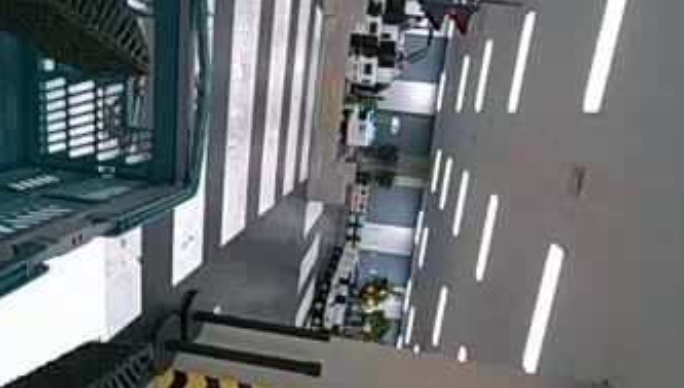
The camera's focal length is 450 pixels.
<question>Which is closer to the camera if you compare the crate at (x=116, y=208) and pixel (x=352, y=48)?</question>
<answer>the crate at (x=116, y=208)</answer>
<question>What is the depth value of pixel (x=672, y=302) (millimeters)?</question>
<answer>approximately 2447 mm</answer>
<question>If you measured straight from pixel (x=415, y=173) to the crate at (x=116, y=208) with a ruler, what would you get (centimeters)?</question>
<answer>approximately 1415 cm</answer>
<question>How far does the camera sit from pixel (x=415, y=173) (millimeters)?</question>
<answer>approximately 14205 mm</answer>
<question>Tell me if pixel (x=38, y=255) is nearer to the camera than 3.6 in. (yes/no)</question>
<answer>no</answer>
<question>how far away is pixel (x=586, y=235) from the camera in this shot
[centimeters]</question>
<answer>approximately 354 cm</answer>
